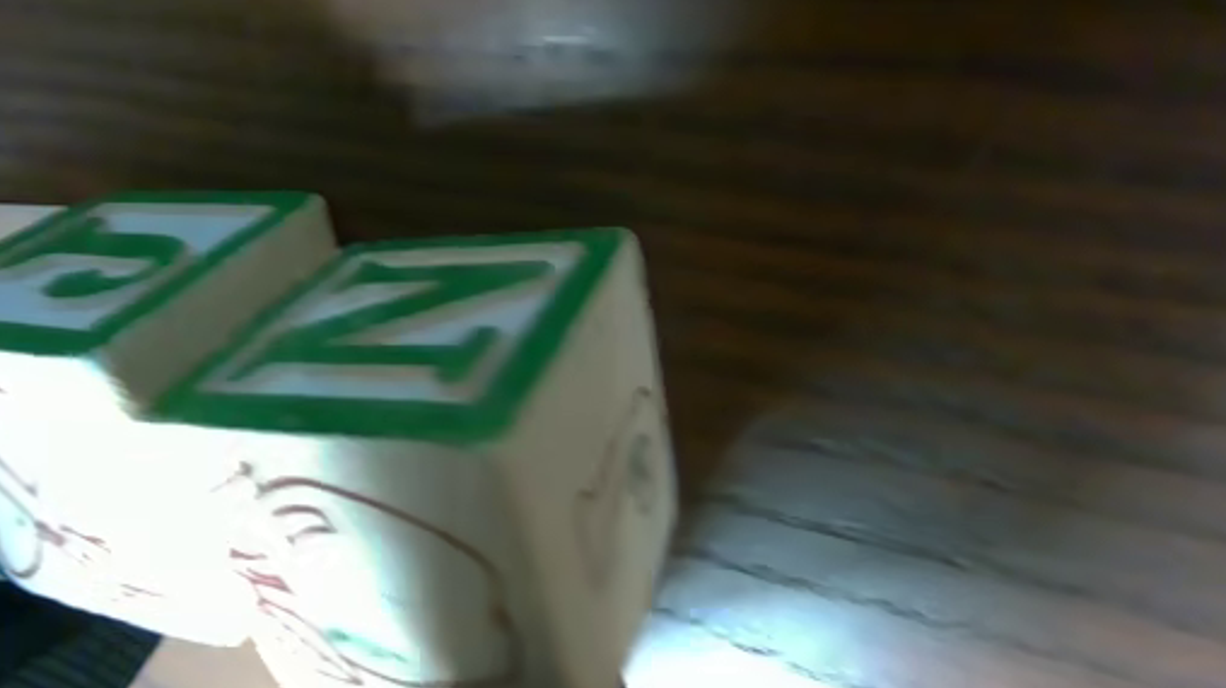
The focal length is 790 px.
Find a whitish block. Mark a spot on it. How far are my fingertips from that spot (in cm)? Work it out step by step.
Where the fingertips would meet: at (526, 670), depth ≈ 9.5 cm
Whitish block: at (18, 353), depth ≈ 5.6 cm
Ahead = object depth - fingertip depth = 5.6 - 9.5 = -3.9 cm
Right of the fingertips ≈ -3.6 cm
Down from the fingertips ≈ -3.7 cm
Total distance = √(ahead² + right² + down²) = √((-3.9)² + (-3.6)² + (-3.7)²) = 6.5 cm
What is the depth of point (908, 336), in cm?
6.0
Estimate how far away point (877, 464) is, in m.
0.067
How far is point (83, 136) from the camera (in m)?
0.079
